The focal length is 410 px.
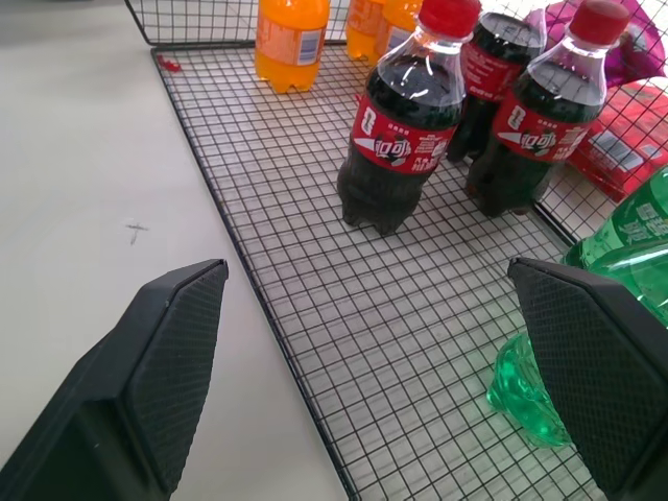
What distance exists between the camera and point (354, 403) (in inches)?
8.87

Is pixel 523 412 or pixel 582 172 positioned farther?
pixel 582 172

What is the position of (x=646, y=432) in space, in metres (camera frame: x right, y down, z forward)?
(0.048, 0.027, 0.061)

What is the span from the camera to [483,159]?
0.318m

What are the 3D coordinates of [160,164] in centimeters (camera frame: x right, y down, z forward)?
(-12.7, -6.5, 30.9)

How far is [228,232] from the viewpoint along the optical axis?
28.2cm

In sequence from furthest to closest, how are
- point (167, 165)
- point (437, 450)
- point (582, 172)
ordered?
point (582, 172) > point (167, 165) > point (437, 450)

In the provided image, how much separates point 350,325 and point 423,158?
11.4 centimetres

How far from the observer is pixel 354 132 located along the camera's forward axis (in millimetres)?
263

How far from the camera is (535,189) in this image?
1.071 feet

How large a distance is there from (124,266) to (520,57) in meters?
0.312

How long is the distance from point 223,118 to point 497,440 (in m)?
0.322

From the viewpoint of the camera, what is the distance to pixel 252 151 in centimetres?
34.1

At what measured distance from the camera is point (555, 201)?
0.378 meters

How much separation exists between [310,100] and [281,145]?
8.6 cm

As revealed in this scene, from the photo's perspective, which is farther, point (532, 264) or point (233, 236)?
point (233, 236)

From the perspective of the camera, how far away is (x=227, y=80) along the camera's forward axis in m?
0.399

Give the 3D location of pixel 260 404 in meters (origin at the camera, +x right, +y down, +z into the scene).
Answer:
(-0.036, 0.081, 0.215)

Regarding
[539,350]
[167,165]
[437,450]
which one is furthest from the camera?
[167,165]

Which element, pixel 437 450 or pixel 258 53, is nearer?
pixel 437 450

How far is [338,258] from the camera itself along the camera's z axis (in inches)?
11.44

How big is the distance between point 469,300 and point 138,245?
226 millimetres

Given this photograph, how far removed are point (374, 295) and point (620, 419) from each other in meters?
0.212
